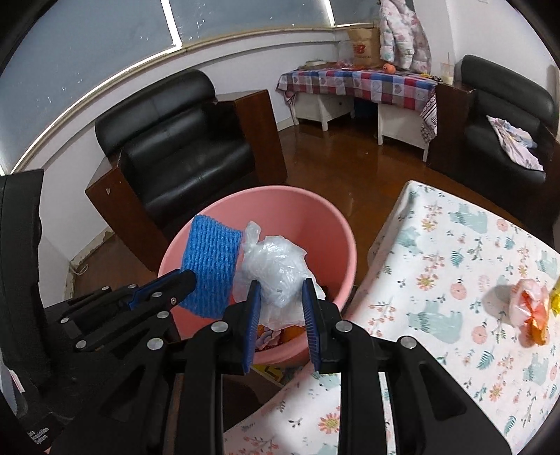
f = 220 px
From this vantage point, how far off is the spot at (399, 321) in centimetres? The depth is 17.1 centimeters.
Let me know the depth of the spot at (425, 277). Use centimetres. About 19.2 centimeters.
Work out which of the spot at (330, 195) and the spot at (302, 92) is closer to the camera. Pretty sure it's the spot at (330, 195).
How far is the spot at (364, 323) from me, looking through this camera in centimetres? The spot at (364, 323) sits about 17.3 centimeters away.
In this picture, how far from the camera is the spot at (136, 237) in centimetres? 79.0 centimeters or so.
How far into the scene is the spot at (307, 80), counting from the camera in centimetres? Close to 137.7 centimeters.
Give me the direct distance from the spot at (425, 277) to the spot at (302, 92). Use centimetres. It comes to 181.4 centimeters.
